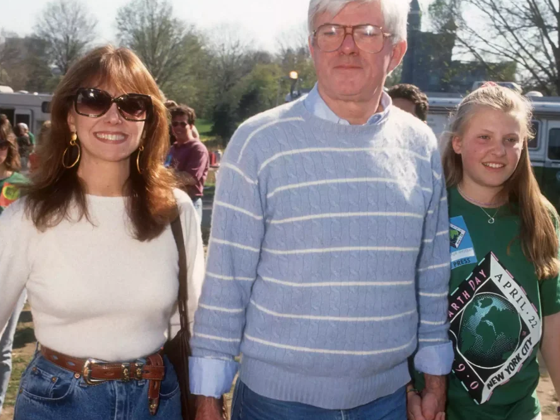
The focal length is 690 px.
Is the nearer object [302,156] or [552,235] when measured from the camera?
[302,156]

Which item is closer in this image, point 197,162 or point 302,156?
point 302,156

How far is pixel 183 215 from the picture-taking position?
2.22m

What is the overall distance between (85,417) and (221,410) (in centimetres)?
38

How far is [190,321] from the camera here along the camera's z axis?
216 cm

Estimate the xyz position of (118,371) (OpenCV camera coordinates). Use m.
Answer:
(-0.46, 0.46, 1.96)

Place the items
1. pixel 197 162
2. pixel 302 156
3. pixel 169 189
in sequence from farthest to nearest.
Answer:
pixel 197 162, pixel 169 189, pixel 302 156

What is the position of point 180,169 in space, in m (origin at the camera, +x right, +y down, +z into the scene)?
(-1.10, -0.44, 7.61)

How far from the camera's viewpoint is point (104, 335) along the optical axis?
6.51ft

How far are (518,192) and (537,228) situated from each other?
0.16 metres

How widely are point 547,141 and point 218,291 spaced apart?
554 inches

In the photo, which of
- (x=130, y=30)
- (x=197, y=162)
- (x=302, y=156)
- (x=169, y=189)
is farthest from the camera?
(x=130, y=30)

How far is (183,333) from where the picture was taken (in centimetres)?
212

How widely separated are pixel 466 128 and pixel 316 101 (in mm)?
731

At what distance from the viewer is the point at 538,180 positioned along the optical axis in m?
14.6

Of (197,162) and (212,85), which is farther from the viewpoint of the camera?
(212,85)

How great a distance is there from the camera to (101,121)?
2.10 metres

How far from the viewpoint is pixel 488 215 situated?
95.0 inches

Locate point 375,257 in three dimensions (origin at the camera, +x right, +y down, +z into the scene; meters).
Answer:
(0.26, 0.13, 1.90)

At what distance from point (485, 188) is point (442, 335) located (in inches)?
22.5

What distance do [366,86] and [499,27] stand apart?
25085mm

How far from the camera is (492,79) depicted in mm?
26116

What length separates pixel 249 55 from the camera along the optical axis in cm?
5943
